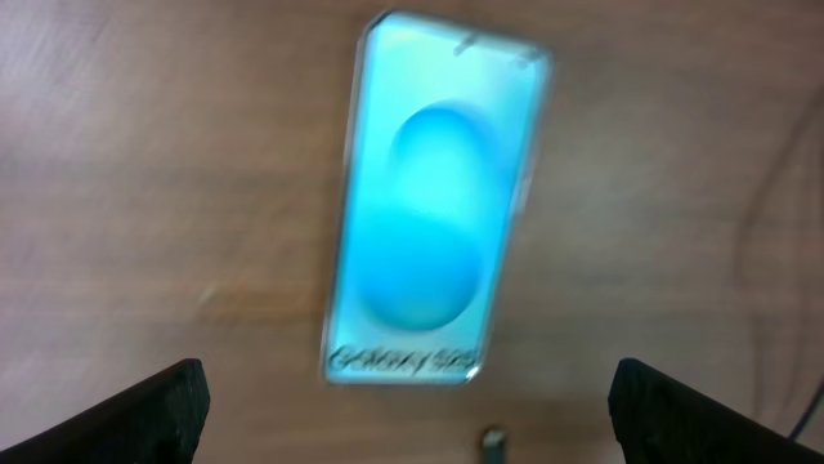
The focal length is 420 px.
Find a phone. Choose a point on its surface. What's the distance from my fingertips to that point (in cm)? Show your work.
Where the fingertips would meet: pixel (408, 381), depth ≈ 9.5 cm
Phone: pixel (451, 77), depth ≈ 15.3 cm
Ahead = object depth - fingertip depth = 15.3 - 9.5 = 5.8 cm
Right of the fingertips ≈ 1.5 cm
Down from the fingertips ≈ -9.1 cm
Total distance = √(ahead² + right² + down²) = √(5.8² + 1.5² + (-9.1)²) = 10.9 cm
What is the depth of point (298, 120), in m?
0.153
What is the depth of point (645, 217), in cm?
20.5
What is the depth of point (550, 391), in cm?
22.2
